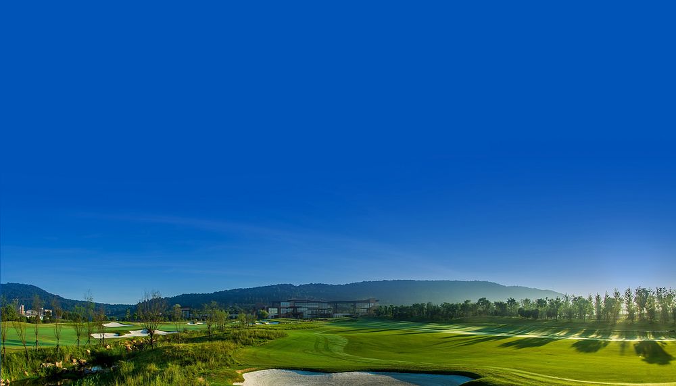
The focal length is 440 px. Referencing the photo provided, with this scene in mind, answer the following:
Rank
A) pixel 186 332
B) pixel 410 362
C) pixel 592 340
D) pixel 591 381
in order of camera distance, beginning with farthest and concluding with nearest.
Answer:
pixel 186 332 > pixel 592 340 > pixel 410 362 > pixel 591 381

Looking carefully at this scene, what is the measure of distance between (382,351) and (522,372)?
13.7 metres

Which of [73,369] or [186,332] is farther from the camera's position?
[186,332]

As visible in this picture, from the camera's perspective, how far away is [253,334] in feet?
144

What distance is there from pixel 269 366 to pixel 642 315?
71638mm

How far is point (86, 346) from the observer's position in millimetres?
37750

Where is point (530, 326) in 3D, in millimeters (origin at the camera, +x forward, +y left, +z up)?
(66875, -29624, -20441)

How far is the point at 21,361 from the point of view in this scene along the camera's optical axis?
29453mm

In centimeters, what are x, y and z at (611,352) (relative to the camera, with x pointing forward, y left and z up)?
(3259, -2046, -1194)

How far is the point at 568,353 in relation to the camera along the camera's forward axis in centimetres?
3177

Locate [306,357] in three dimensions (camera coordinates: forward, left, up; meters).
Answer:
(30.25, 2.18, -11.45)

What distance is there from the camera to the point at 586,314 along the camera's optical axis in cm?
7969

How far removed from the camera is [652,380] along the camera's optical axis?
21297mm

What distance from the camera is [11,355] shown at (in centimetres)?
2973

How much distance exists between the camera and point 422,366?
2572 centimetres

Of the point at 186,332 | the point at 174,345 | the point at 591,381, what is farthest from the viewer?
the point at 186,332

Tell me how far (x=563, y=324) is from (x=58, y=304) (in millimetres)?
69266

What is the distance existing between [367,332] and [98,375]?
112 feet

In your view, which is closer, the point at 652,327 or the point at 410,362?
the point at 410,362

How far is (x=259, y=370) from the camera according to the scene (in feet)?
84.6

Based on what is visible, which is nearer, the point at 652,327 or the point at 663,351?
the point at 663,351

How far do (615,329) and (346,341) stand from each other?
134 ft

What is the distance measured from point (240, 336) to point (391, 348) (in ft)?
49.2
